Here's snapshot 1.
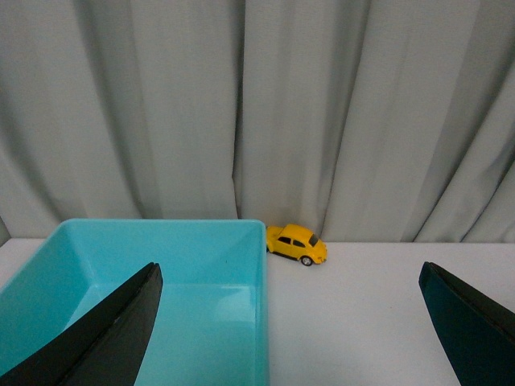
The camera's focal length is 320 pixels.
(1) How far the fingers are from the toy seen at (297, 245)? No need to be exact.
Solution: about 360 millimetres
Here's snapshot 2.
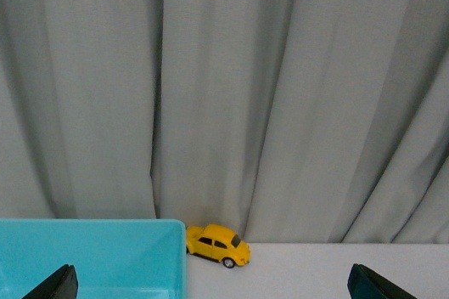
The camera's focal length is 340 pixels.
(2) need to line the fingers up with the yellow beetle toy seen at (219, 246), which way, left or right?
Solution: right
